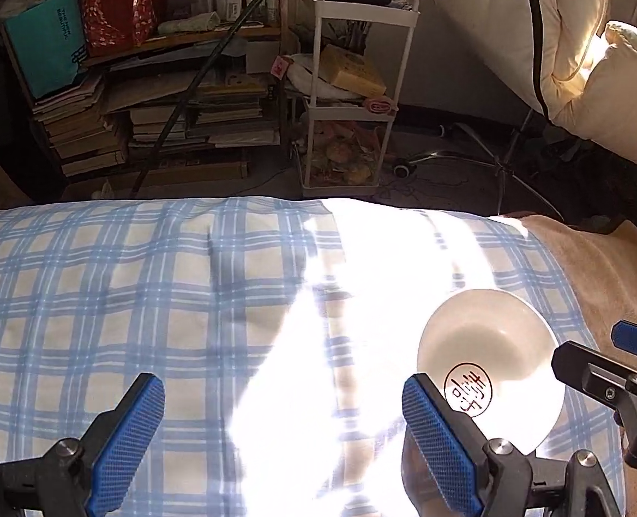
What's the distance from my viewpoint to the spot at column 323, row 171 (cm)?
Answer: ~83.7 centimeters.
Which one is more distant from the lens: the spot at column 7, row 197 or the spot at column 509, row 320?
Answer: The spot at column 7, row 197.
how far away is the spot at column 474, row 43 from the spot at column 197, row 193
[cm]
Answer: ~78.1 centimeters.
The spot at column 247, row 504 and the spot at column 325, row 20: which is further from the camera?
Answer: The spot at column 325, row 20.
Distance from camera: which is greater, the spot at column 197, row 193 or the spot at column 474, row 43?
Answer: The spot at column 197, row 193.
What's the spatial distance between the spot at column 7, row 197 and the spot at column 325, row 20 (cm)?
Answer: ~97.1 centimeters.
